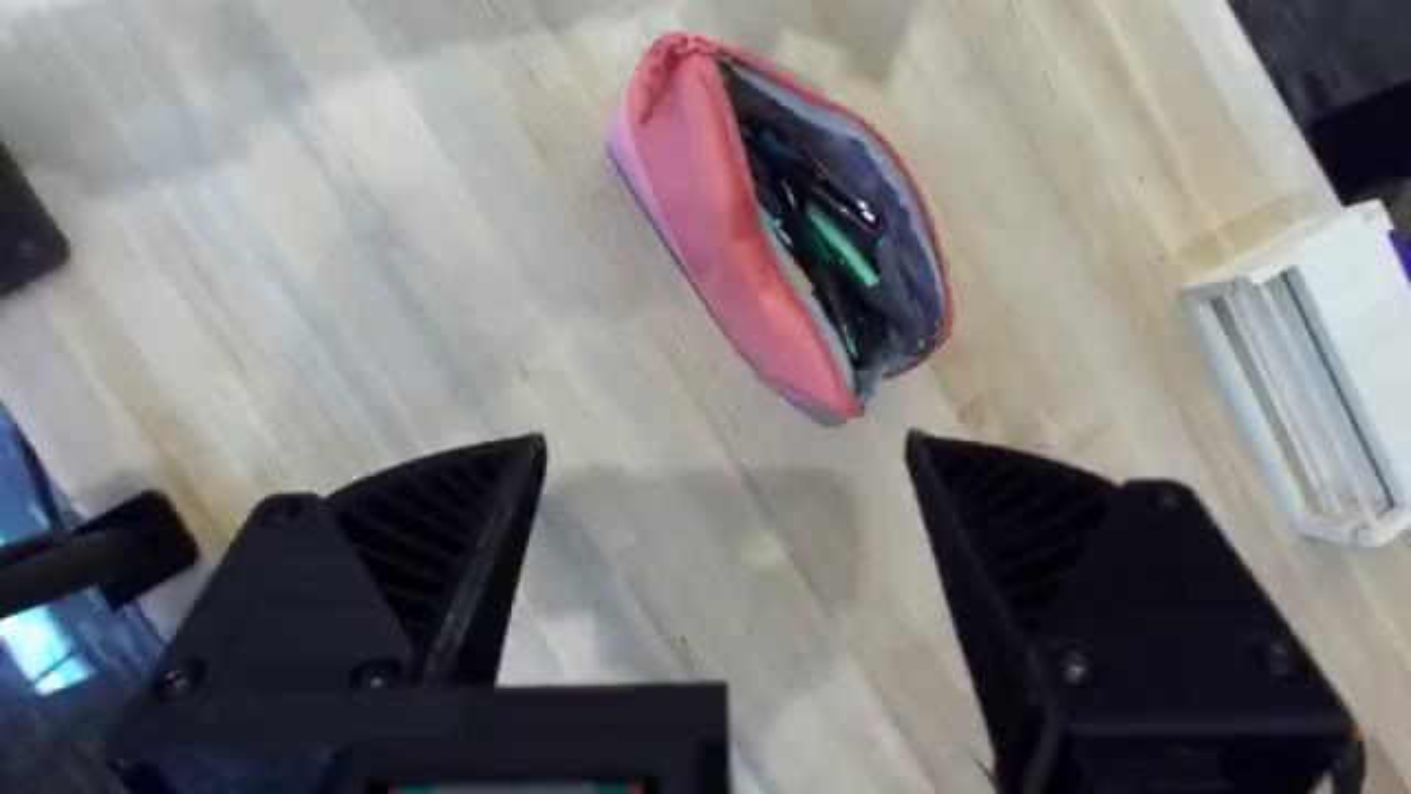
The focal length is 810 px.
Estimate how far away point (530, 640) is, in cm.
46.6
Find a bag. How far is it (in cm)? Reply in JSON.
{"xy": [728, 199], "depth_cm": 40.9}
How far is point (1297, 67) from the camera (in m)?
1.497
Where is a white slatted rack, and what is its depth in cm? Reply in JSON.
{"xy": [1301, 398], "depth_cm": 51.1}
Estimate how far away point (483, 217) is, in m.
0.469
